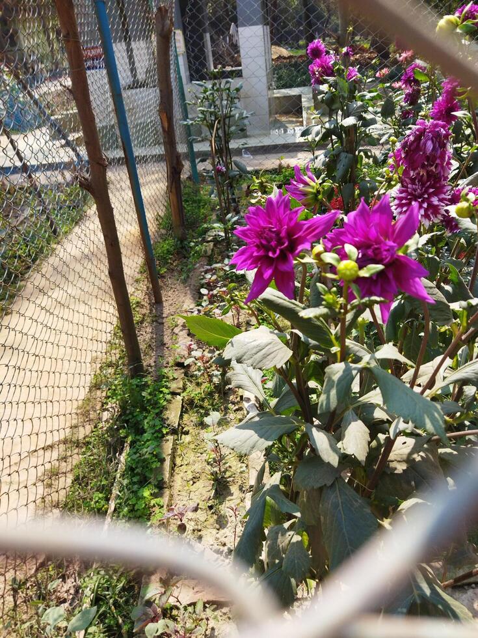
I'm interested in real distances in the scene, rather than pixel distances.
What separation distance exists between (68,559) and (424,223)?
72.9 inches

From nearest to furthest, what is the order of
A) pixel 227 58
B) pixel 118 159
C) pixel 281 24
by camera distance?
pixel 118 159 < pixel 227 58 < pixel 281 24

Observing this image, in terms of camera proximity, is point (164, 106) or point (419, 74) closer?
point (419, 74)

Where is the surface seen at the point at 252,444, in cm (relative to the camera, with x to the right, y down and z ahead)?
(3, 30, 121)

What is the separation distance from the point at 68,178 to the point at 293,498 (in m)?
5.40

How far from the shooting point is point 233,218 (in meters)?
4.20

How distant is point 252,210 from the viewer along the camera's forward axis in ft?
3.57

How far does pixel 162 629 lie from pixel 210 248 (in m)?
3.33

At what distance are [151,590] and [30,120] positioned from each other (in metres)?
3.37

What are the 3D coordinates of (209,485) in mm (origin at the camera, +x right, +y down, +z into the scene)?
(-137, 766, 2312)

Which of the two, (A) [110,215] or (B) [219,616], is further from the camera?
(A) [110,215]

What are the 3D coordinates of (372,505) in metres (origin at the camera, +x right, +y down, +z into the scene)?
(0.37, 0.52, 1.41)

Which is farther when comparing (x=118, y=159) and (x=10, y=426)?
(x=118, y=159)

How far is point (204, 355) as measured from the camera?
9.90 feet

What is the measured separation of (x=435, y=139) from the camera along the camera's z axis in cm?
124

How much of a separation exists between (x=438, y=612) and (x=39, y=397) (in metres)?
2.70

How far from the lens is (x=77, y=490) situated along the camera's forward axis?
7.66 ft

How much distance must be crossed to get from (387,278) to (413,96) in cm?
246

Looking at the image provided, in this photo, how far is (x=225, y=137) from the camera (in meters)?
4.67

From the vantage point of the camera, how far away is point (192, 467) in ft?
7.97

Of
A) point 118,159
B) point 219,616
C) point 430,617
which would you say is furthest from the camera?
point 118,159

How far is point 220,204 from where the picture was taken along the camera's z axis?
15.5ft

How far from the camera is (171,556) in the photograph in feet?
1.35
